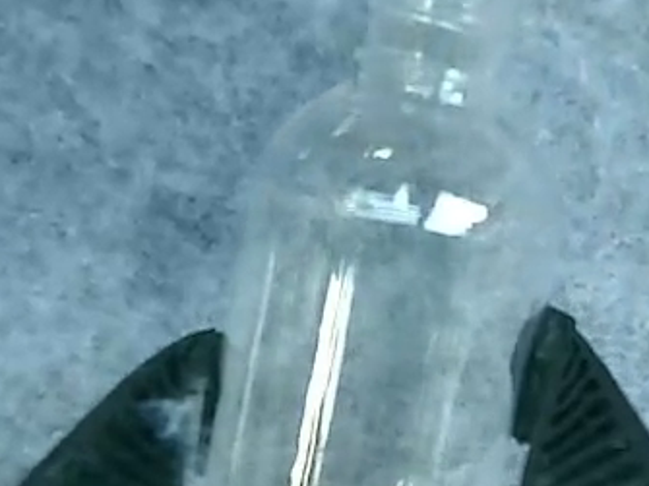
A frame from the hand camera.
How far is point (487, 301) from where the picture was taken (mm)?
129 mm.

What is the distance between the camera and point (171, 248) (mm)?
134 mm.

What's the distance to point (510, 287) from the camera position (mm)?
129 mm.

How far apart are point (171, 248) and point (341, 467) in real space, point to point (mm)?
43 mm.

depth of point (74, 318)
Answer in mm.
138 mm.

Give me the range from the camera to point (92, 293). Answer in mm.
136 mm.

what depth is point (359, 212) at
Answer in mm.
124 mm.

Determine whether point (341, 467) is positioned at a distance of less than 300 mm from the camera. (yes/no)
Yes.

